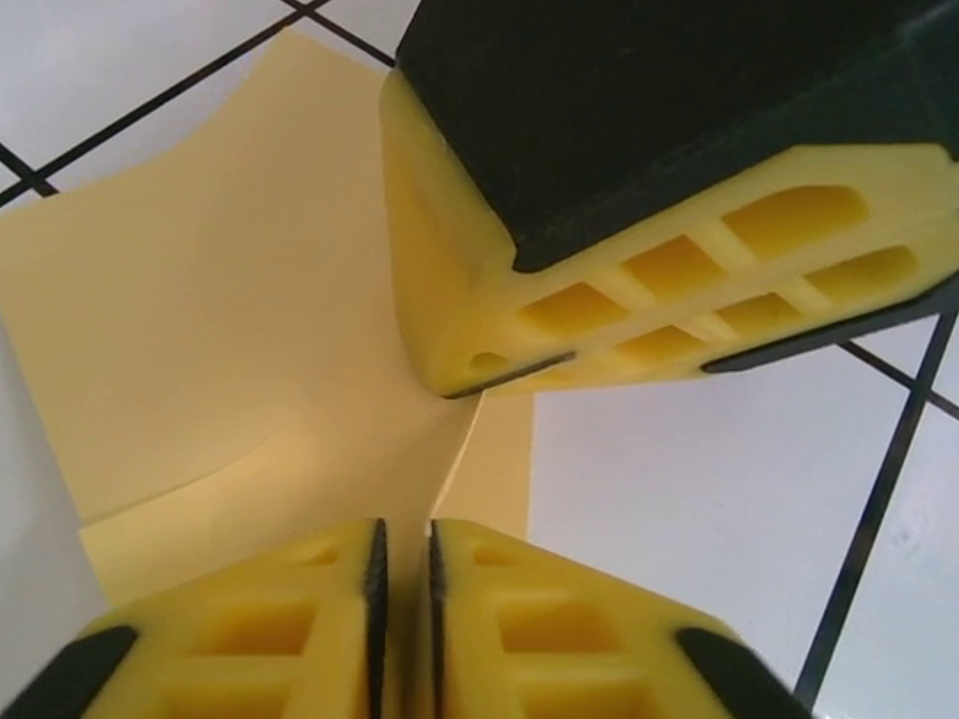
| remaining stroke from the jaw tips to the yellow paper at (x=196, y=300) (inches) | 3 |
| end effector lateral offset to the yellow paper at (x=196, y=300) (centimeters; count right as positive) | -5 |
